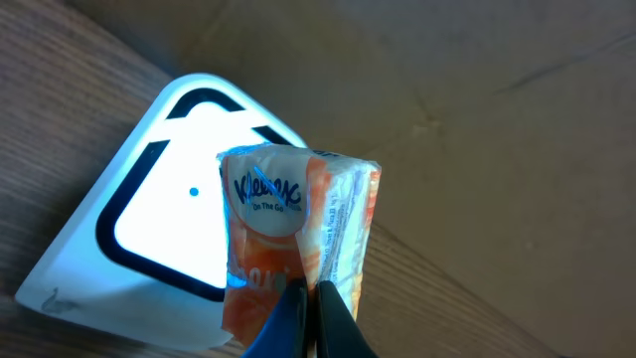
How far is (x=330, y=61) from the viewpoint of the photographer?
20.3 centimetres

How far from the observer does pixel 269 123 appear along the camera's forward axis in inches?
6.27

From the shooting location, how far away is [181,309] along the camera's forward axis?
0.140 meters

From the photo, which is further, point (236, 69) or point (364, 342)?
point (236, 69)

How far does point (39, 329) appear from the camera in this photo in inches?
5.86

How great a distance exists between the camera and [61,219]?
165 mm

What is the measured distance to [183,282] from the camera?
136mm

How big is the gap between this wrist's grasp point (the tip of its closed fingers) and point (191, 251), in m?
0.068

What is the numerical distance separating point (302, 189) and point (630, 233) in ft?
1.047

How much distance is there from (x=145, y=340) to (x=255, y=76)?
17.1 centimetres

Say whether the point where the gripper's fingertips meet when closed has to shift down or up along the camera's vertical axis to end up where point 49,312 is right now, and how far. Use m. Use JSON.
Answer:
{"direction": "down", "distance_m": 0.018}

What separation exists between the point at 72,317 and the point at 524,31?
241 millimetres

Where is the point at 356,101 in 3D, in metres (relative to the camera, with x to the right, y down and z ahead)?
(0.029, -0.053, 0.224)

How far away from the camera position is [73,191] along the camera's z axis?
17.2 cm

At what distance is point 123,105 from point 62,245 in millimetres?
112

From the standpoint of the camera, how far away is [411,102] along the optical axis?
0.213 m

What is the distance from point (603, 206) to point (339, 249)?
0.853 feet

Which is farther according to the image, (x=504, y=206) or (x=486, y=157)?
(x=504, y=206)

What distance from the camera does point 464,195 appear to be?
0.277m

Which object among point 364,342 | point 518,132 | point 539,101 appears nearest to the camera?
point 364,342

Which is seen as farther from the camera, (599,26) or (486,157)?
(486,157)

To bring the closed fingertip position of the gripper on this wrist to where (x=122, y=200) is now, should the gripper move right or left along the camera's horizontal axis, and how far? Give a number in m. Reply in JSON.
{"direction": "left", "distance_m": 0.075}

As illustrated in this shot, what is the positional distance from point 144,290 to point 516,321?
0.535 m

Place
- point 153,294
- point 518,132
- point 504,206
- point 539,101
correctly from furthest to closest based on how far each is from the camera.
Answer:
point 504,206, point 518,132, point 539,101, point 153,294

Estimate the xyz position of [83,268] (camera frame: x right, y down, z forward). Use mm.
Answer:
(-87, 34, 120)

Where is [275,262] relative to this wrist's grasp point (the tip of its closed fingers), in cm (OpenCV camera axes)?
(-1.1, -1.0, 0.0)

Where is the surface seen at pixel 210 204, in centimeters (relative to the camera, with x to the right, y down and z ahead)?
(-4.6, 1.2, 14.2)
